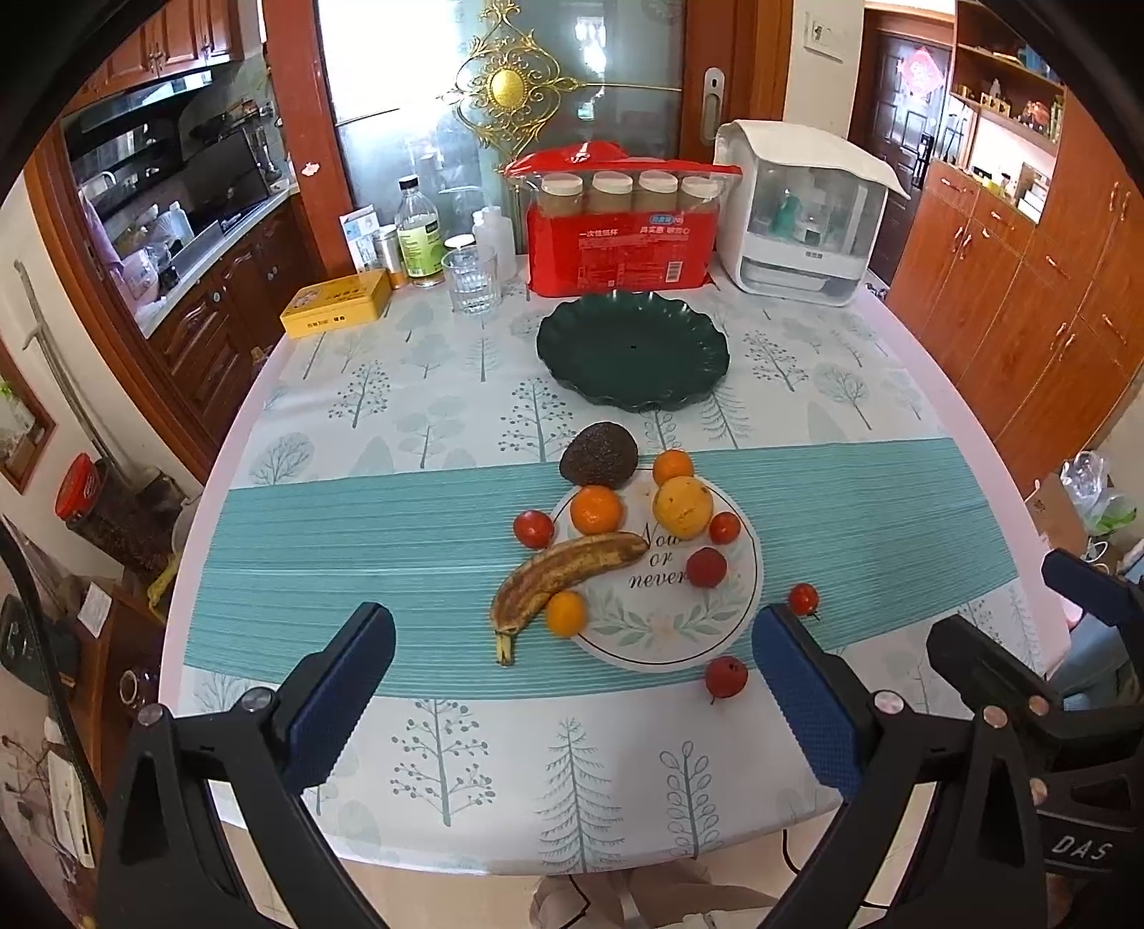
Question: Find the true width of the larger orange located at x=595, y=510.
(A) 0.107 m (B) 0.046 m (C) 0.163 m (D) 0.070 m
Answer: (B) 0.046 m

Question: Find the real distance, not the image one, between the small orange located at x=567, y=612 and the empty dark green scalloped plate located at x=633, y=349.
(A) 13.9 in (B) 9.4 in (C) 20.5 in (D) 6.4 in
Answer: (A) 13.9 in

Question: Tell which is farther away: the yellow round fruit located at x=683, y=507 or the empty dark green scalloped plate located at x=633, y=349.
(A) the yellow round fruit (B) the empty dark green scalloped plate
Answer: (B) the empty dark green scalloped plate

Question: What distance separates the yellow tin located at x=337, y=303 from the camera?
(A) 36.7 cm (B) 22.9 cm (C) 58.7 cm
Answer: (C) 58.7 cm

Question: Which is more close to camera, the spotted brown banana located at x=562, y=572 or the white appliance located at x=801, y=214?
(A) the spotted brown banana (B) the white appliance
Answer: (A) the spotted brown banana

